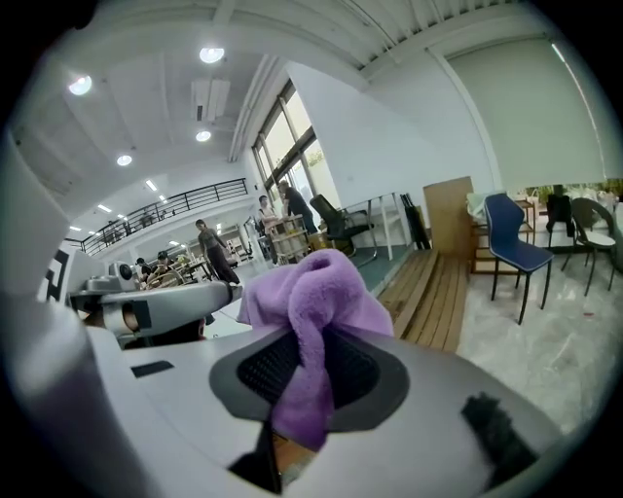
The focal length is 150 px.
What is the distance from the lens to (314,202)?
1706mm

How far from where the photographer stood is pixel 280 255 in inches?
107.82

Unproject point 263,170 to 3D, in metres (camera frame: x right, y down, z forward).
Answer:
(-1.929, -3.006, 4.940)

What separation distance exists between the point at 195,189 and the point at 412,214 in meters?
6.794

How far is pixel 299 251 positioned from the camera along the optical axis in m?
2.645

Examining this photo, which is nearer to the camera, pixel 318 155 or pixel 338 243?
pixel 338 243

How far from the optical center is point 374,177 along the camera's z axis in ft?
6.461

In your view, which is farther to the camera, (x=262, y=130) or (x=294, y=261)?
(x=262, y=130)

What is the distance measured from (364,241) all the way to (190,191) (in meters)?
6.297

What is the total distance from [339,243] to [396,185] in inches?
50.15

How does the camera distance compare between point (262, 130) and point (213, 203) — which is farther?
point (213, 203)

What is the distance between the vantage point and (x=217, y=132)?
3.880 metres

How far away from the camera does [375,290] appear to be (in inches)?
46.41

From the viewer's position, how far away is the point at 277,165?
397.9 centimetres

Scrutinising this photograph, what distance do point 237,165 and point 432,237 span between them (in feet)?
23.407

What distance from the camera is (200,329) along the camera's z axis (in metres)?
0.109

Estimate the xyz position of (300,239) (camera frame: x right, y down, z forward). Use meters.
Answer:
(-0.262, -0.198, 2.653)
